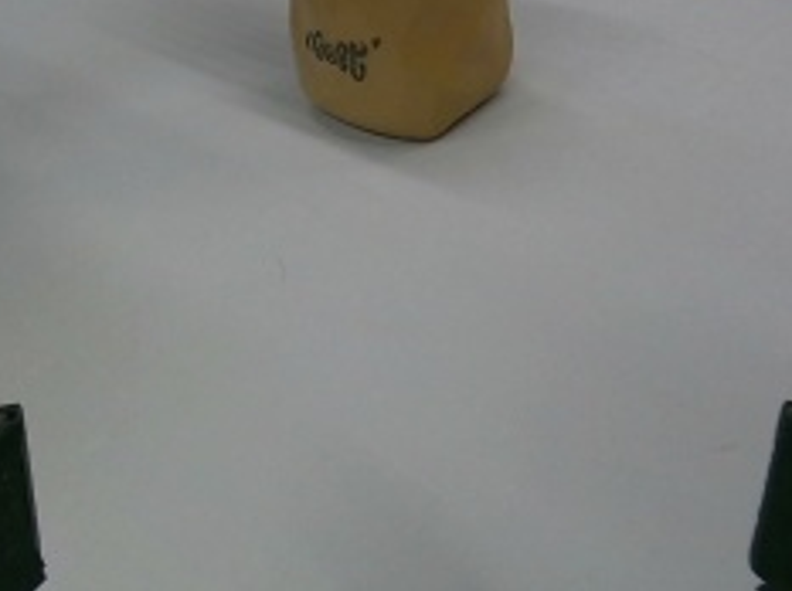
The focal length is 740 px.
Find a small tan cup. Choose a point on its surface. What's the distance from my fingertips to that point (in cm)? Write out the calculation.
Where the fingertips would meet: at (383, 422), depth ~ 11.2 cm
Small tan cup: at (399, 32), depth ~ 24.6 cm
Ahead = object depth - fingertip depth = 24.6 - 11.2 = 13.4 cm
Right of the fingertips ~ 1.6 cm
Down from the fingertips ~ -12.2 cm
Distance = sqrt(ahead**2 + right**2 + down**2) = sqrt(13.4**2 + 1.6**2 + (-12.2)**2) = 18.2 cm
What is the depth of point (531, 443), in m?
0.181
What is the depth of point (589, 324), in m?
0.203
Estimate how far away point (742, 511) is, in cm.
15.9
